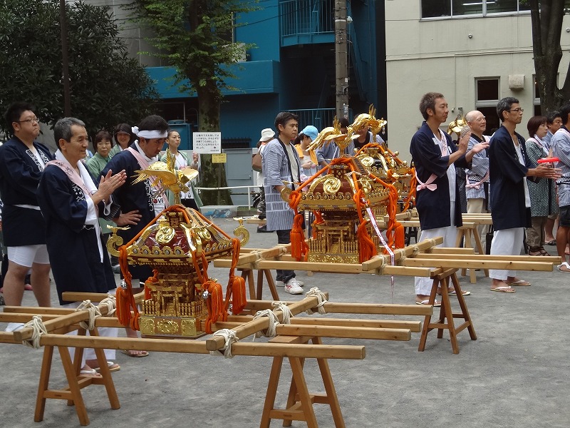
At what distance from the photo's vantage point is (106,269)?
16.5 ft

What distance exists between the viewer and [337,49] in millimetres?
13578

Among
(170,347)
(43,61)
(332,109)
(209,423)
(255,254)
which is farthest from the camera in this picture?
(332,109)

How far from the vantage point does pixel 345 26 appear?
1365 centimetres

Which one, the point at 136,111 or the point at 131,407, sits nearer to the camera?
the point at 131,407

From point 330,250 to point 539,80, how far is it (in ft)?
27.1

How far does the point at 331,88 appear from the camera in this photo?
2239 centimetres

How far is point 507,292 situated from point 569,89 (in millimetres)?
6030

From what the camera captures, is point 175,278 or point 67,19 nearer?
point 175,278

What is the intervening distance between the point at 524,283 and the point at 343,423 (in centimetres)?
440

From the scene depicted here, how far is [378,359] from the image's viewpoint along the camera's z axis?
533 cm

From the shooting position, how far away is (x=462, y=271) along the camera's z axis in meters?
8.56

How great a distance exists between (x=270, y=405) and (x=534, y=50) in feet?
34.1

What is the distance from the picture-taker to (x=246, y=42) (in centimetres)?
2111

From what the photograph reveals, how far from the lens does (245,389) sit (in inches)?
187

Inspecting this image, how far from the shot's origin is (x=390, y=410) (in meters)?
4.28

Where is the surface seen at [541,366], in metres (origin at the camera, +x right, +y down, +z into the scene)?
(1.67, 0.99, 5.05)

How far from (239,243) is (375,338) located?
105 centimetres

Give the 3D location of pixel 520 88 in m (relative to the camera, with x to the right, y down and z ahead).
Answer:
(5.55, -2.95, 18.34)

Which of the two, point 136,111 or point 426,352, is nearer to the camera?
point 426,352

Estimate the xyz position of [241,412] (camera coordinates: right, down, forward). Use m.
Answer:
(-0.24, 1.10, 4.32)

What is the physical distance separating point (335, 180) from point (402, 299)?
236 centimetres

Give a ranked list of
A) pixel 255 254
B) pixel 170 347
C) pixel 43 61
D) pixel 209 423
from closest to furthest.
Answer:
pixel 170 347
pixel 209 423
pixel 255 254
pixel 43 61
